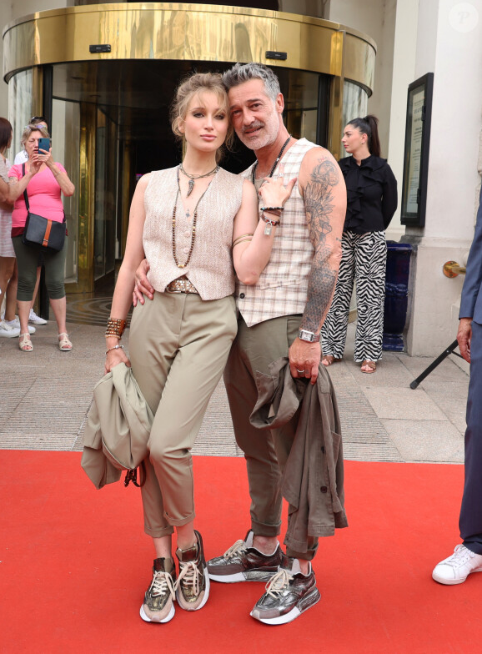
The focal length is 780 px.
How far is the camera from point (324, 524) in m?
2.62

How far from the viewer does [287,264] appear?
2.69 metres

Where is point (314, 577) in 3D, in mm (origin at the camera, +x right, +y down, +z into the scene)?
(271, 920, 2854)

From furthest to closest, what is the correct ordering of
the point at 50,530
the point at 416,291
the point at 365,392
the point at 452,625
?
the point at 416,291 > the point at 365,392 > the point at 50,530 > the point at 452,625

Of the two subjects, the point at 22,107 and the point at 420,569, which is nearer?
the point at 420,569

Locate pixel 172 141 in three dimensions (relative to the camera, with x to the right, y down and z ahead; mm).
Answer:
(-959, -2587, 10835)

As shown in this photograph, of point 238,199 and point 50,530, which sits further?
point 50,530

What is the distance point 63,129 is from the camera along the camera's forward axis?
868cm

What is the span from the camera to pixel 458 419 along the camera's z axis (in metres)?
5.25

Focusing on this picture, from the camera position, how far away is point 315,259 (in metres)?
2.62

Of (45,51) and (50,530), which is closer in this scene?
(50,530)

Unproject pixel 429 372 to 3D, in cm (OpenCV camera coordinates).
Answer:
(142, 34, 589)

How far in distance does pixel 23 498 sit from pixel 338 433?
5.51 ft

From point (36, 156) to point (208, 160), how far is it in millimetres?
4110

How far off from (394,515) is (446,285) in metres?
4.06

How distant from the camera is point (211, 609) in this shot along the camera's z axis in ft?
8.94

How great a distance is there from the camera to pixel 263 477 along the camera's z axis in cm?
296

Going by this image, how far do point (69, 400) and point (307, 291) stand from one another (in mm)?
3068

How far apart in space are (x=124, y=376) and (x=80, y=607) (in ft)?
2.68

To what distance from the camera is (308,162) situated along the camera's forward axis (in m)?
2.65

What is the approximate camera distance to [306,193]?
263 cm

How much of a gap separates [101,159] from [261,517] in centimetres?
764

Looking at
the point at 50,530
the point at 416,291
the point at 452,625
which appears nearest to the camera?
the point at 452,625
